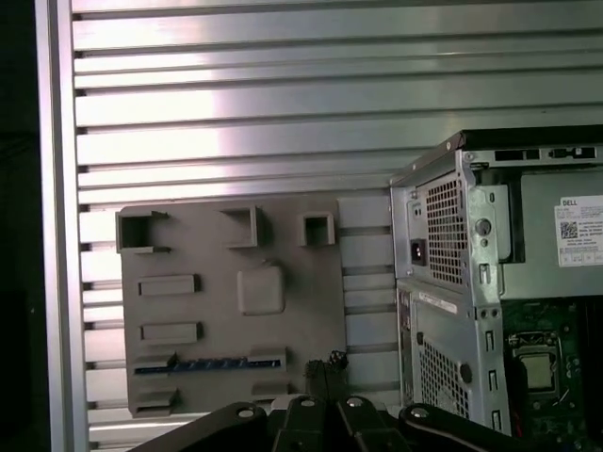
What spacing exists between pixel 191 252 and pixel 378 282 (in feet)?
0.622

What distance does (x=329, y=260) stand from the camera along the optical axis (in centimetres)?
37.4

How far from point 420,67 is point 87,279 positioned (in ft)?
1.335

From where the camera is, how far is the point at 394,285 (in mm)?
380

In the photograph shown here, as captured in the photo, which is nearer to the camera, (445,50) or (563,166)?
(563,166)

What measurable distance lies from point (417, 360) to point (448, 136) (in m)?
0.227

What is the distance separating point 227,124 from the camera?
1.255 feet

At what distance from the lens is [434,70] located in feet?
1.274

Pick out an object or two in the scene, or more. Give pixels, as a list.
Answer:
- grey holder plate [236,312]

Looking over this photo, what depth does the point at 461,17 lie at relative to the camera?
0.390 m

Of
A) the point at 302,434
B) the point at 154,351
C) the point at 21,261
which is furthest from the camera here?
the point at 21,261

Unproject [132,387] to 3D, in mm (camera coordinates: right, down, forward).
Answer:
(-165, 154, 364)

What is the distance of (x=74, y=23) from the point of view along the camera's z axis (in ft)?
1.256

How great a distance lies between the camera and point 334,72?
1.265 ft

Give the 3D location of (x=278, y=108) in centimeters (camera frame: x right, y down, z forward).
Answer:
(-2.2, -12.6, 38.3)

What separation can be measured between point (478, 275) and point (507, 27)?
32.3 centimetres

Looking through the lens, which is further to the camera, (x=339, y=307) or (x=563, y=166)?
(x=339, y=307)

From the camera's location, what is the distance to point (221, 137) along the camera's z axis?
15.02 inches
